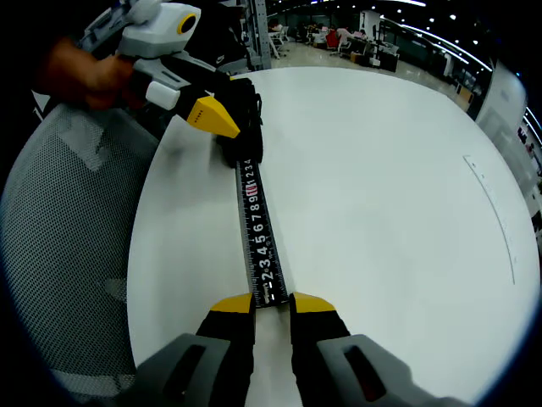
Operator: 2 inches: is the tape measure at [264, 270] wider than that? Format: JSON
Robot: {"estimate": false}
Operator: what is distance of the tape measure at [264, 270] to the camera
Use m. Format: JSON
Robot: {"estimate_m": 0.124}
